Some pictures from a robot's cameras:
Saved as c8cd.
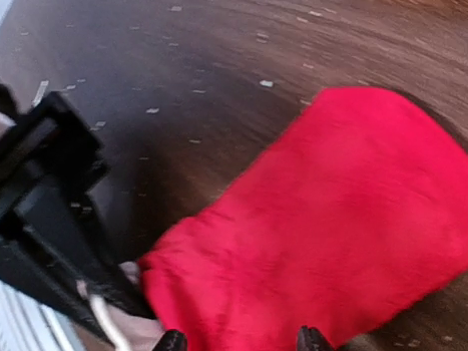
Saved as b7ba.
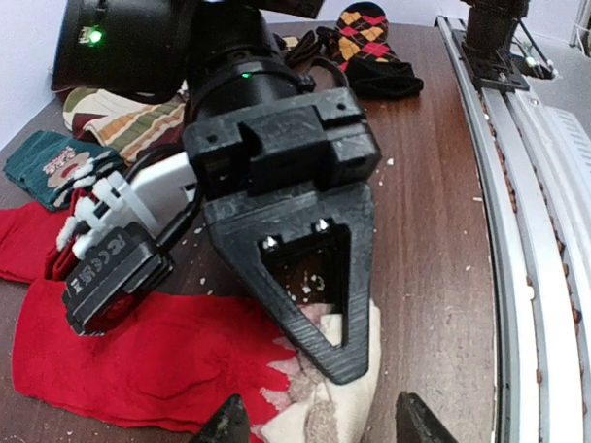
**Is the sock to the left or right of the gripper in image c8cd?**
right

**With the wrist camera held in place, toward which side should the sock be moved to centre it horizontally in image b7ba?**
right

